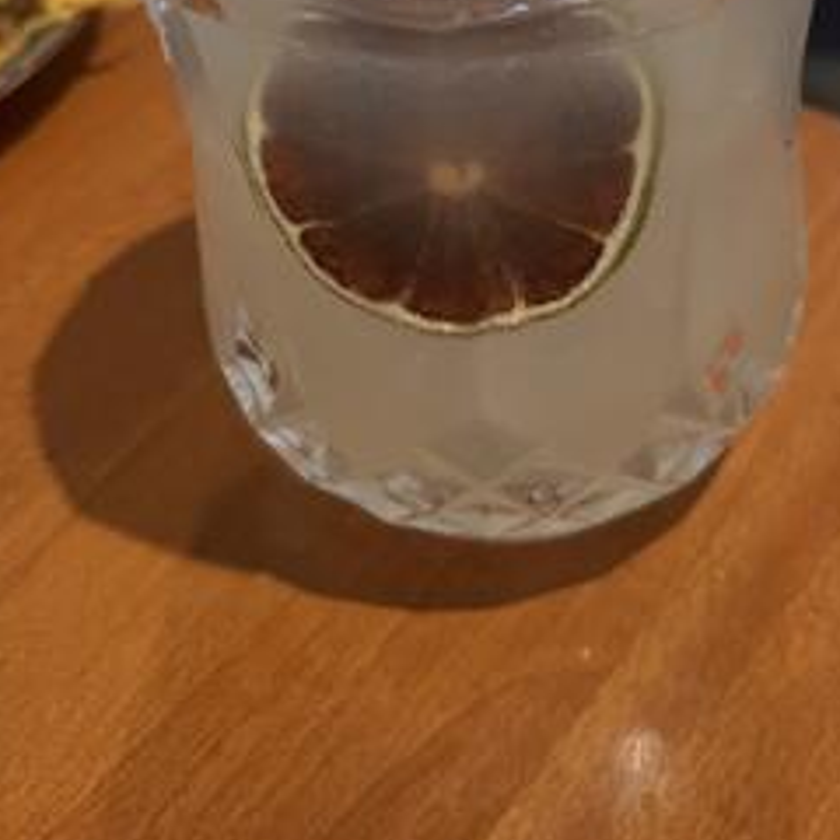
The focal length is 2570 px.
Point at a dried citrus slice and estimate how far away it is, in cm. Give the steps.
Location: (456, 148)
Opposite edges: (250, 141), (656, 152)
Size in the image = sqrt((656 - 250)^2 + (152 - 141)^2) = 406 px
Actual size: about 4.6 cm
Depth = focal length * actual size / size in the image = 2570 * 4.6 / 406 = 29.1 cm
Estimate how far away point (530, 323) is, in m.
0.297
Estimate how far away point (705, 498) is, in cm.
32.0
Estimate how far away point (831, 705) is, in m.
0.294
